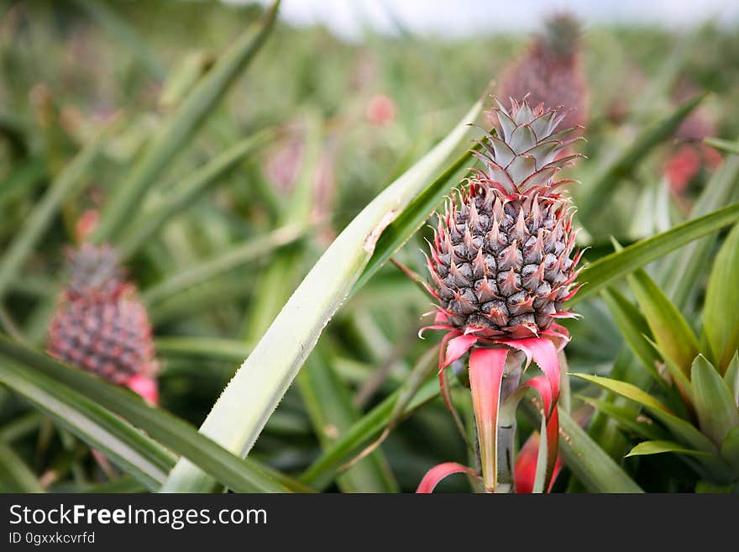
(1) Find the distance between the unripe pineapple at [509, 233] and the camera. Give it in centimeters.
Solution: about 59.5 centimeters
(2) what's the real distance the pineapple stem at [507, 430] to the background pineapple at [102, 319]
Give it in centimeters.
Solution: about 47.7 centimeters
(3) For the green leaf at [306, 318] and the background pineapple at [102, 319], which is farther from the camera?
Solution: the background pineapple
